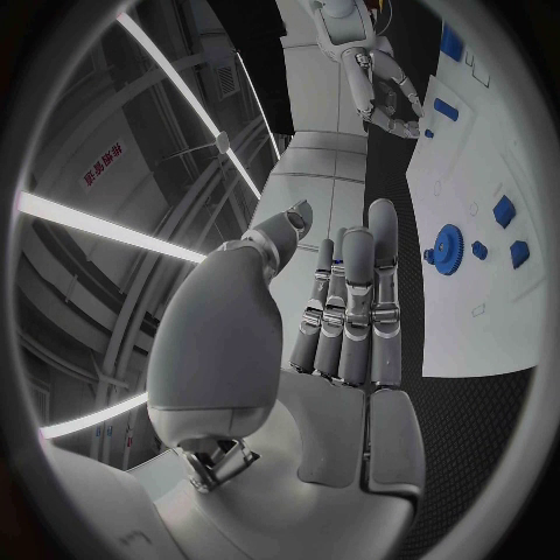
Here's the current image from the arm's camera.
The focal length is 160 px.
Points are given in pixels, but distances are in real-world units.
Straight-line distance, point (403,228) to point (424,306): 0.20 meters.
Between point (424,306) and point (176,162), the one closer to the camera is point (424,306).
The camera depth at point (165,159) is 1.85 meters.
